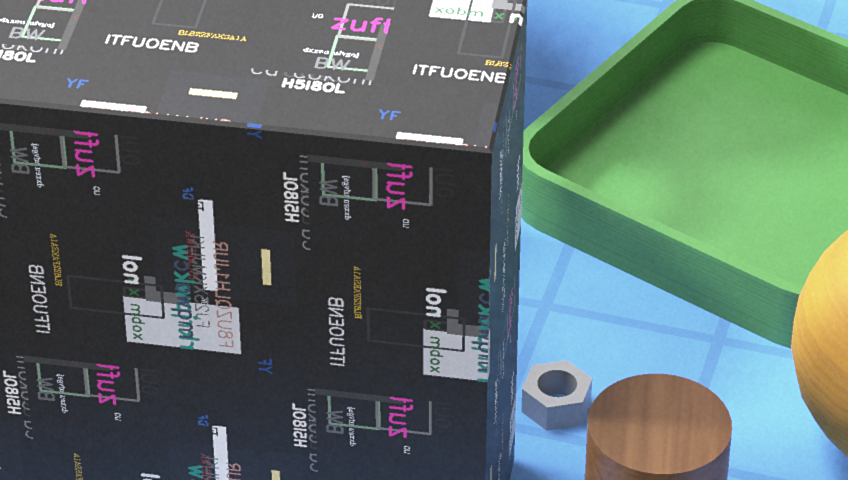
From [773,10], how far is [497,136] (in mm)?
258

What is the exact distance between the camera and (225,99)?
2.054ft

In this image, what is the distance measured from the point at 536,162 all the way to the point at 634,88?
50 mm

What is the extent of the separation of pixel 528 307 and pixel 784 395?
0.241 ft

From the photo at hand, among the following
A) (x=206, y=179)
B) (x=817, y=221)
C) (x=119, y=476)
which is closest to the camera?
(x=206, y=179)

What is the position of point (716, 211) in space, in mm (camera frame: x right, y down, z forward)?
(81, -8, 817)

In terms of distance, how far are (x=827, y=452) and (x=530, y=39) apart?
18.8 centimetres

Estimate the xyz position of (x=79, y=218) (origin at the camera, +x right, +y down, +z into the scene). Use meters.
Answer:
(-0.075, -0.005, 0.644)

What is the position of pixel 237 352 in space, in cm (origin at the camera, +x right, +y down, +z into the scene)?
(-4.2, 2.5, 66.2)

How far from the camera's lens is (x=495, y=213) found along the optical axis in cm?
63.4

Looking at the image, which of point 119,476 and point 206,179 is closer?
point 206,179

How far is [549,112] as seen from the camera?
0.824m

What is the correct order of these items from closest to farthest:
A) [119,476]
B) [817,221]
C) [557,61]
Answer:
[119,476]
[817,221]
[557,61]

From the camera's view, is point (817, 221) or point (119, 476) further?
point (817, 221)

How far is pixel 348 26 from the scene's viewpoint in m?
0.646

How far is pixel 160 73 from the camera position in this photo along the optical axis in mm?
633

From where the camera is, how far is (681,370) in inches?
30.42

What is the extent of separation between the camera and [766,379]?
0.770m

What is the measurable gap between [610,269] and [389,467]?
14.5 cm

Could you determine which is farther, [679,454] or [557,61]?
[557,61]

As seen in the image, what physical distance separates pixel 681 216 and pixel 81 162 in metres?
0.232

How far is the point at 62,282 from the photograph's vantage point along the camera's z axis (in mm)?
657

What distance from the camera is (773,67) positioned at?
0.867m
